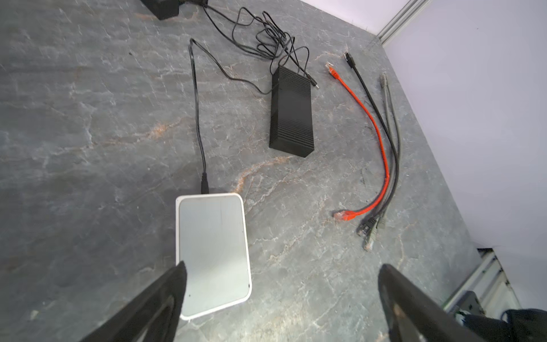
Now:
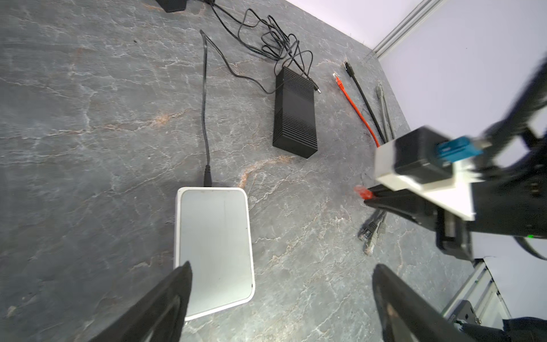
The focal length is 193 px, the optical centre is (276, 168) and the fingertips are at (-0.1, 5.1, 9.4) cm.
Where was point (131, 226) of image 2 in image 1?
[135, 234]
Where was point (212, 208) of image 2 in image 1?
[208, 214]
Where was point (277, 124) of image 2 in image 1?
[273, 125]
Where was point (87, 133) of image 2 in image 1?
[90, 149]
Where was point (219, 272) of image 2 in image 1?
[217, 273]
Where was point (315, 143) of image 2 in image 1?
[312, 142]
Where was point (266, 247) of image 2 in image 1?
[264, 248]
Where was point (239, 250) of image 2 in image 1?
[236, 253]
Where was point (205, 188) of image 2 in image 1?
[202, 195]
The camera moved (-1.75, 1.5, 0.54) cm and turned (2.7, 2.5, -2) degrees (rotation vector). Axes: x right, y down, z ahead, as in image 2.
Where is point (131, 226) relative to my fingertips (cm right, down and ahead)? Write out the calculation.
Same point in image 1: (135, 234)
Lens distortion: small
Without the rotation = (135, 234) rotated by (-2.7, -2.5, 2) degrees = (116, 241)
Disparity in x = 116 - 131 = -15 px
Pixels from centre = 116 - 276 = -160 px
Depth = (focal length × move right - pixels from centre × move ahead) / disparity = (193 × (-1.75) - (-160) × 0.54) / (-15) = (-337.75 - (-86.4)) / (-15) = -251.35 / (-15) = 16.8 cm
Right of the camera ≈ -12.7 cm
Down from the camera ≈ 4.8 cm
From the fingertips = (right, down, depth) - fingertips = (-12.7, 4.8, 16.8) - (-0.1, 5.1, 9.4) = (-12.6, -0.3, 7.4) cm
Between the fingers? no
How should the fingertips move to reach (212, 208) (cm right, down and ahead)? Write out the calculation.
Same point in image 1: (208, 214)
Lens distortion: small
Without the rotation = (208, 214) rotated by (-2.7, -2.5, 2) degrees = (196, 222)
Disparity in x = 196 - 212 = -16 px
Pixels from centre = 196 - 276 = -80 px
Depth = (focal length × move right - pixels from centre × move ahead) / disparity = (193 × (-1.75) - (-80) × 0.54) / (-16) = (-337.75 - (-43.2)) / (-16) = -294.55 / (-16) = 18.4 cm
Right of the camera ≈ -6.2 cm
Down from the camera ≈ 3.6 cm
From the fingertips = (right, down, depth) - fingertips = (-6.2, 3.6, 18.4) - (-0.1, 5.1, 9.4) = (-6.1, -1.5, 9.0) cm
Between the fingers? no
